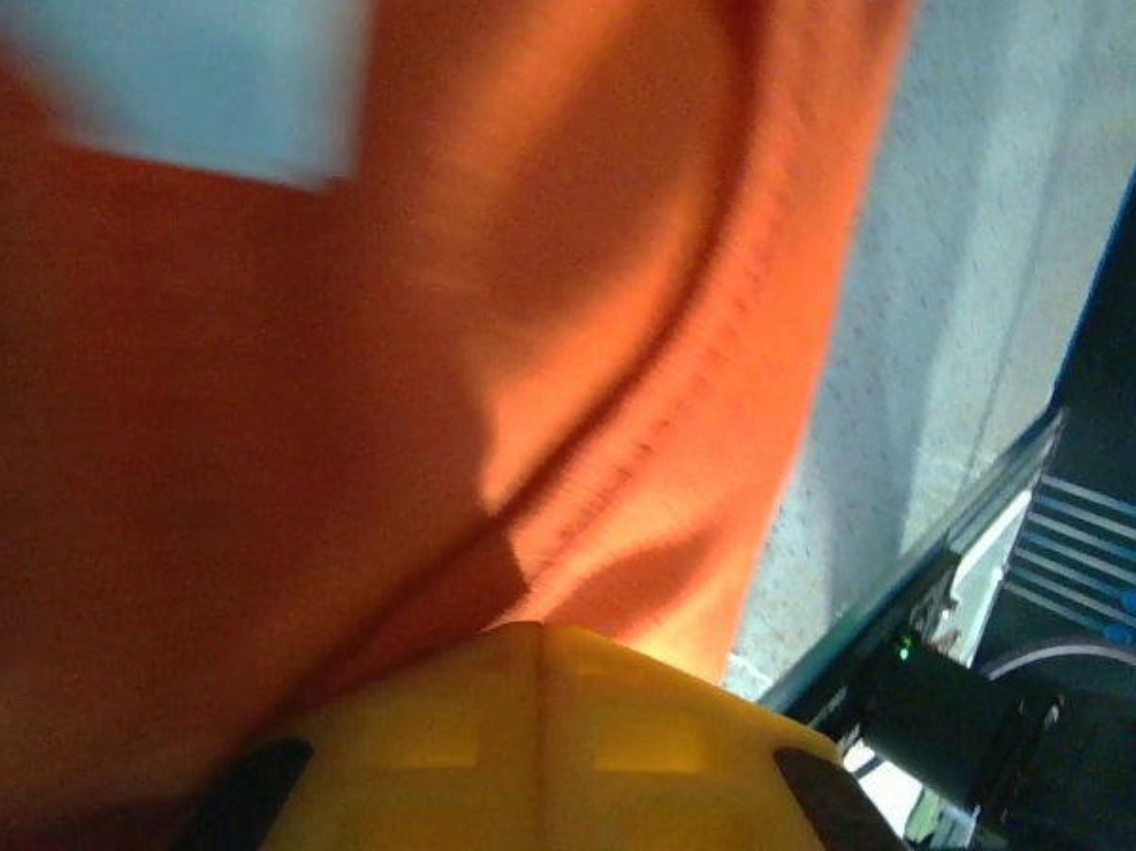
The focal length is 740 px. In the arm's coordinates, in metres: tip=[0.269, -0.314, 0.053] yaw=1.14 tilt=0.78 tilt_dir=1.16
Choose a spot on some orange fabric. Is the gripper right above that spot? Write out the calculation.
Orange fabric: pixel (287, 442)
Where the gripper would land: (435, 584)
Error right in the picture ≈ -0.017 m
Error up in the picture ≈ 0.029 m
Picture right, in the arm's axes = (cos(yaw), sin(yaw)) = (cos(1.14), sin(1.14)) = (0.418, 0.909)
Picture up, in the arm's axes = (-sin(yaw), cos(yaw)) = (-0.909, 0.418)
Move = error right · picture right + error up · picture up = -0.017 · (0.418, 0.909) + 0.029 · (-0.909, 0.418) = (-0.033, -0.003) m
Goal = tip + move = (0.269, -0.314) + (-0.033, -0.003) = (0.236, -0.317) m
Distance to move = √((-0.033)² + (-0.003)²) = 0.033 m
Lined up (within 0.02 m)? 0.033 ≥ 0.02, so no
